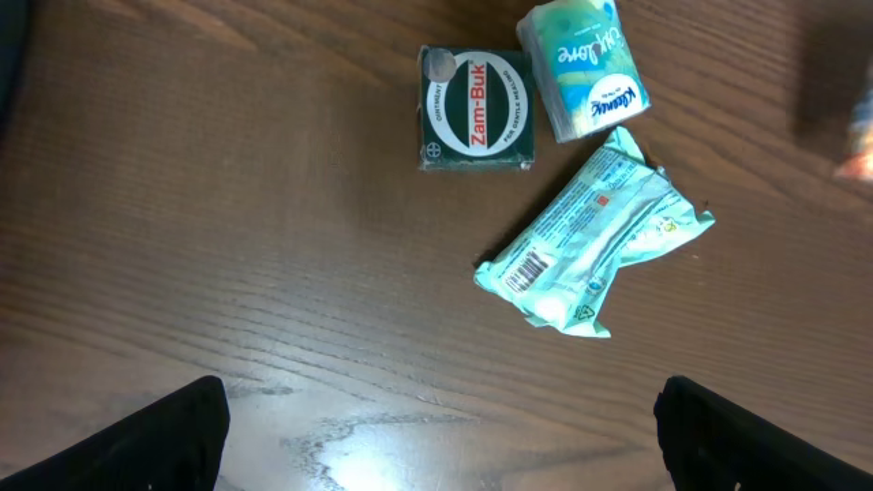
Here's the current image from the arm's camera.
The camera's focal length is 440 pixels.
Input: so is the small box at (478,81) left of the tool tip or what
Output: No.
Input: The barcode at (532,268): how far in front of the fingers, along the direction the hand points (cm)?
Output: 14.3 cm.
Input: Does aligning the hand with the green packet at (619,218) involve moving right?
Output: Yes.
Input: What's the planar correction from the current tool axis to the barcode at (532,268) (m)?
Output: Right: 0.051 m, then down: 0.046 m.
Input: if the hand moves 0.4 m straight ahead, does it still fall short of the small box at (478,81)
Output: No.
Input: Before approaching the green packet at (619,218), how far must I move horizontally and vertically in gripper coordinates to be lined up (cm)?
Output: Right: 9.8 cm, then down: 2.0 cm.
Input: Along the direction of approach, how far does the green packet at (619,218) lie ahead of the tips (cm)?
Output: 15.2 cm.
